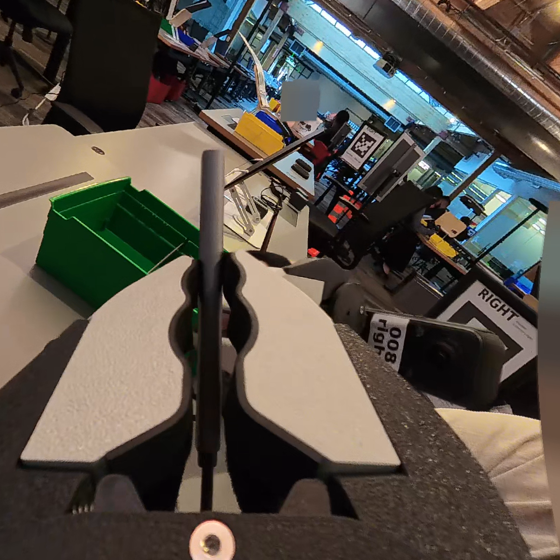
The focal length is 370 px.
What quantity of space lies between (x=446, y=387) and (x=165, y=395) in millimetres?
205

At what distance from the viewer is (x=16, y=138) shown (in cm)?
63.9

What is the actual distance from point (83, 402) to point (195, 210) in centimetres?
102.6

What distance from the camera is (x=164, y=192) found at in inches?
39.22

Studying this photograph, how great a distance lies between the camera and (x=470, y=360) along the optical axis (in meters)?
0.228

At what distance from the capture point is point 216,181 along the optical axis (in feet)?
0.422

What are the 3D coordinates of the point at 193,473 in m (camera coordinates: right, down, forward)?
(-0.098, 0.212, 0.399)

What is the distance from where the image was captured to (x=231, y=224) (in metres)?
1.143

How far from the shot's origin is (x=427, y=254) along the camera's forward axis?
539.2 cm

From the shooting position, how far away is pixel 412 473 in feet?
0.219

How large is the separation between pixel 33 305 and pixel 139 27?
1475mm

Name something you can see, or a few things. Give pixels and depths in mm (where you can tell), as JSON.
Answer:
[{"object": "green bin", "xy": [108, 243]}, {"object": "hub", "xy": [212, 205], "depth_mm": 126}]

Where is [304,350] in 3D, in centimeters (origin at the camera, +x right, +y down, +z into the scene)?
(0.5, 1.6, 8.9)

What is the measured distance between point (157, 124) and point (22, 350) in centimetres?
417.7

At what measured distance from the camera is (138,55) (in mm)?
1478
